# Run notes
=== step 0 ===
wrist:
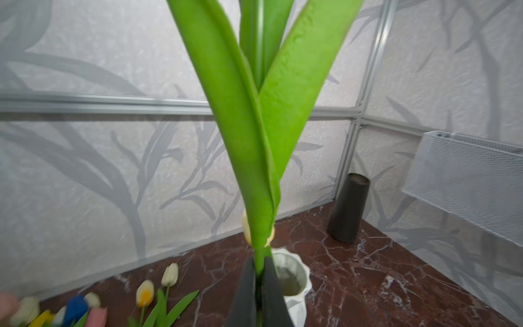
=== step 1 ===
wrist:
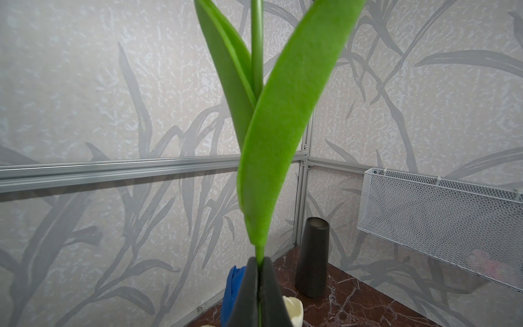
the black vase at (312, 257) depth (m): 0.546
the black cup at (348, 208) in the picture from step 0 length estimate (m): 0.223
